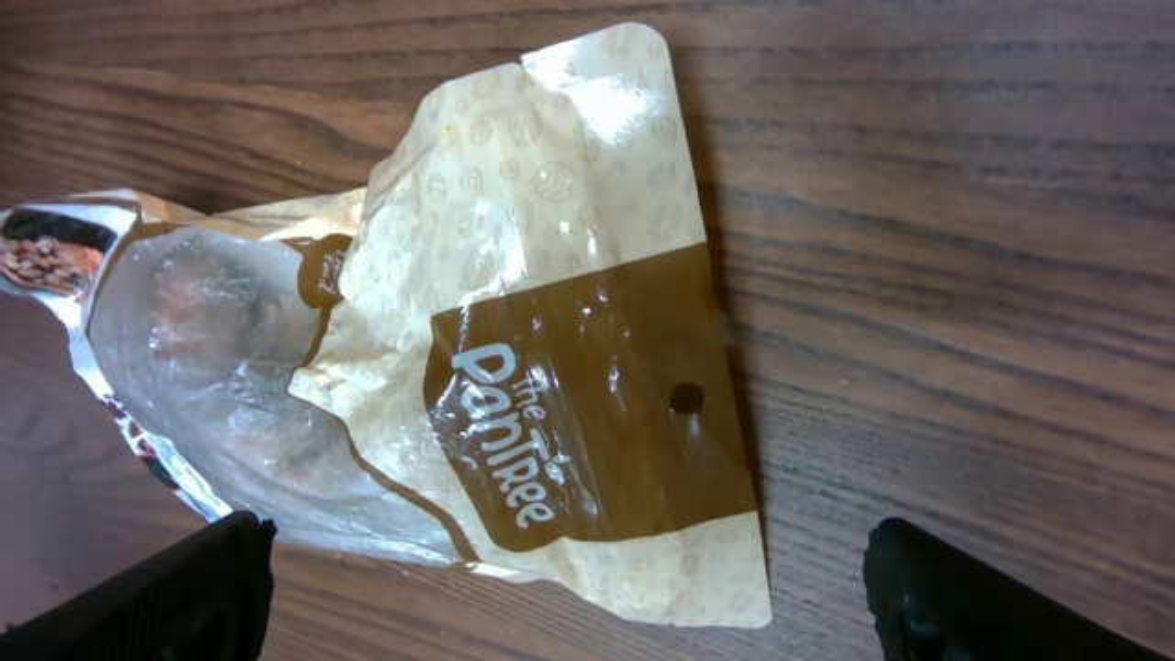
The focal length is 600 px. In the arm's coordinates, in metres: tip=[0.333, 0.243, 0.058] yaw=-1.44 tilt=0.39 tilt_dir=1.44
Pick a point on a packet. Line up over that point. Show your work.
Packet: at (401, 360)
Spot straight below the gripper: (652, 426)
Error right in the picture ≈ -0.060 m
Error up in the picture ≈ 0.010 m
Picture right, in the arm's axes = (cos(yaw), sin(yaw)) = (cos(-1.44), sin(-1.44)) = (0.130, -0.991)
Picture up, in the arm's axes = (-sin(yaw), cos(yaw)) = (0.991, 0.130)
Move = error right × picture right + error up × picture up = -0.060 × (0.130, -0.991) + 0.010 × (0.991, 0.130) = (0.002, 0.061) m
Target = tip + move = (0.333, 0.243) + (0.002, 0.061) = (0.335, 0.304) m
Length of the move = √(0.002² + 0.061²) = 0.061 m
Lined up to begin with (within 0.02 m)? 0.061 ≥ 0.02, so no
